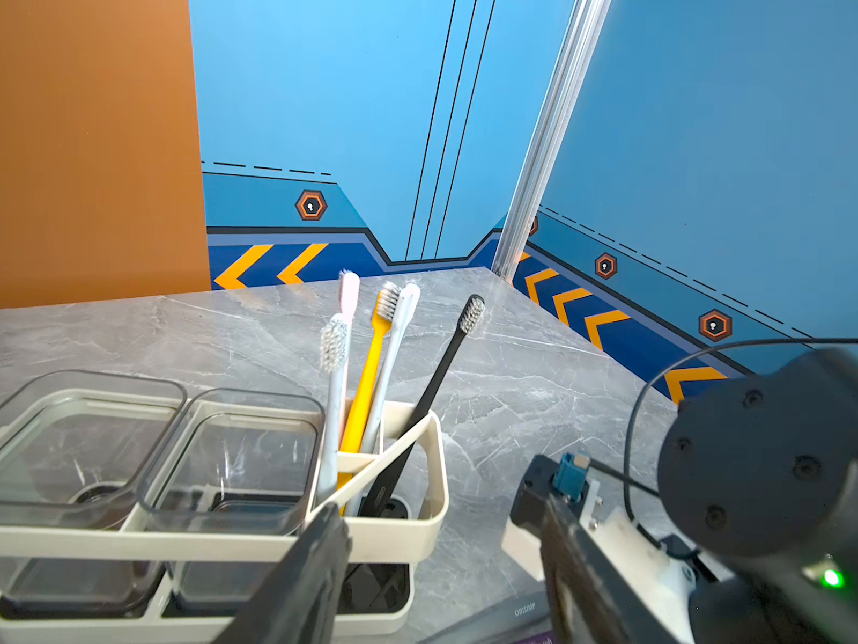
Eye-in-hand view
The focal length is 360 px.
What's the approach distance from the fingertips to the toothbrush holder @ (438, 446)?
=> About 10.3 cm along the axis.
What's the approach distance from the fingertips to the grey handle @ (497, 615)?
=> About 7.7 cm along the axis.
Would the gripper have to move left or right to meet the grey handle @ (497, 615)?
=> From what I can see, right.
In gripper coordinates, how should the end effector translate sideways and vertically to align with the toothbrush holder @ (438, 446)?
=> It's 0.4 cm to the left and 8.0 cm down in the gripper's frame.
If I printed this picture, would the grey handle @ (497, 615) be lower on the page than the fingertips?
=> Yes.
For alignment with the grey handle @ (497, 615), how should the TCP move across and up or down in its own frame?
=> The in-plane displacement from the gripper axis to the grey handle @ (497, 615) amounts to 3.8 cm to the right and 20.8 cm down.
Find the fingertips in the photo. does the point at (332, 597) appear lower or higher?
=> The point at (332, 597) is lower in the photo.
